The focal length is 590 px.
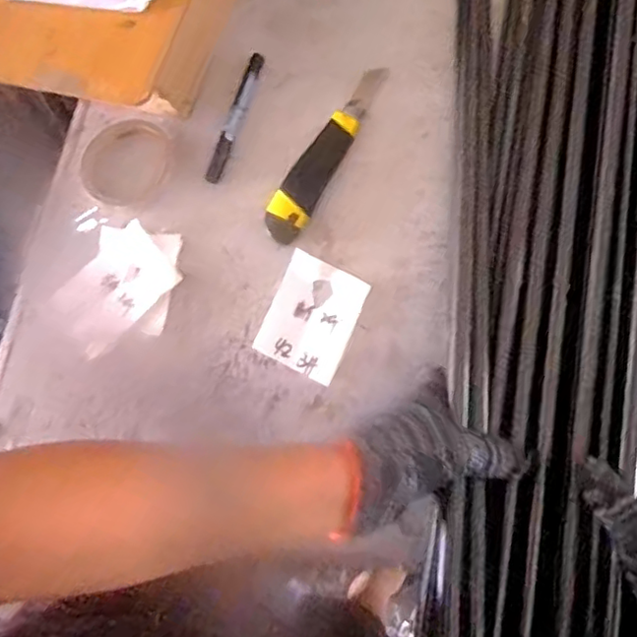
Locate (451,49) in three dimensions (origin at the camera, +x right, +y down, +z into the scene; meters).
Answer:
(0.133, -0.268, 0.539)

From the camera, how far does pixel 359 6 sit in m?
0.562

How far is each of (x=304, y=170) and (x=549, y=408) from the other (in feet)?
0.999

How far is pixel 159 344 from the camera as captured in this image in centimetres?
56.3

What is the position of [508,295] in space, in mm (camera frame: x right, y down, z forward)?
(152, -19, 455)

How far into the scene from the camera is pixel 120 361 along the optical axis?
566 mm

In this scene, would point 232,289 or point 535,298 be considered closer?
point 535,298

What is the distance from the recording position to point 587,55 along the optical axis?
478 millimetres

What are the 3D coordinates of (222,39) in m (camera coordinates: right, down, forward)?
(-0.096, -0.284, 0.576)

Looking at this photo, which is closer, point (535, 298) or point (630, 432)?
point (630, 432)

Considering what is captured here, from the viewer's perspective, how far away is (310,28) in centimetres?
57.2

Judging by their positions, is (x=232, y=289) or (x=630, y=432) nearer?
(x=630, y=432)

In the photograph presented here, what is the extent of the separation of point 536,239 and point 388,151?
171 mm

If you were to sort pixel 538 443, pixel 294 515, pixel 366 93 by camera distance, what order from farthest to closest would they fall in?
pixel 366 93 → pixel 538 443 → pixel 294 515

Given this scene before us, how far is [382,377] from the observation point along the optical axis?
1.718 ft

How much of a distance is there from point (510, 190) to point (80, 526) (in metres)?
0.369

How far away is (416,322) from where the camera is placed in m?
0.521

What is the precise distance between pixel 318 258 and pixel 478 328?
0.163 meters

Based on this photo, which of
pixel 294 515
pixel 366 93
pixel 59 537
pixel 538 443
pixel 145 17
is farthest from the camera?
pixel 366 93

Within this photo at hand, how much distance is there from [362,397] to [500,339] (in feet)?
0.438

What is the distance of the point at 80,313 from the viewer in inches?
22.80

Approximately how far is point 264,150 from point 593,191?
1.023 ft

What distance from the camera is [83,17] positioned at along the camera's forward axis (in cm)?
50.7
